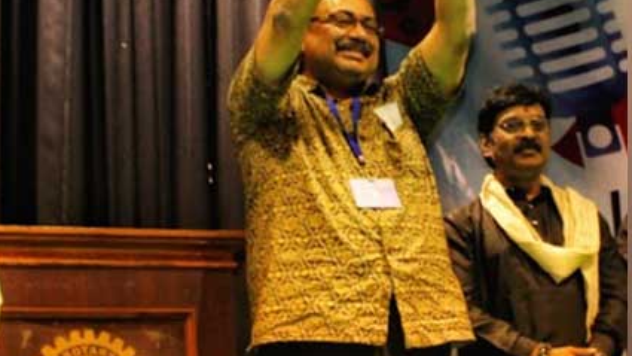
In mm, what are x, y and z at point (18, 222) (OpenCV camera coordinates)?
(-480, 73, 2762)

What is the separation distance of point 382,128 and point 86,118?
0.51 m

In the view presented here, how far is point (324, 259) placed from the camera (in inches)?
110

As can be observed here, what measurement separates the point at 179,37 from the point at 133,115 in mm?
155

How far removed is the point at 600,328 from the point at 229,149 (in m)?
0.71

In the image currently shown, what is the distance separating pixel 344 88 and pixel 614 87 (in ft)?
1.62

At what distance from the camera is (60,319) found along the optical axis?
272 centimetres

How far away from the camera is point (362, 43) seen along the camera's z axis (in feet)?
9.68

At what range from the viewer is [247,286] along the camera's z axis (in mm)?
2889

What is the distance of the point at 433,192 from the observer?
9.65 feet

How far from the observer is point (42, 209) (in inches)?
109

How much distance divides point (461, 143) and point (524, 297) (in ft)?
0.97

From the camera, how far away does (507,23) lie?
3063 mm

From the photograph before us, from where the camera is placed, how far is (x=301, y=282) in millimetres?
2791

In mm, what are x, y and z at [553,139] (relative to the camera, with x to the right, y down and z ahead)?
(420, -69, 3078)

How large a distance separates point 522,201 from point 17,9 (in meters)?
0.95

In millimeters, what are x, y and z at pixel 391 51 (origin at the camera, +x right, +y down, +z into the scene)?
(136, -227, 3093)

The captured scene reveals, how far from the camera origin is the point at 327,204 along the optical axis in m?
2.83
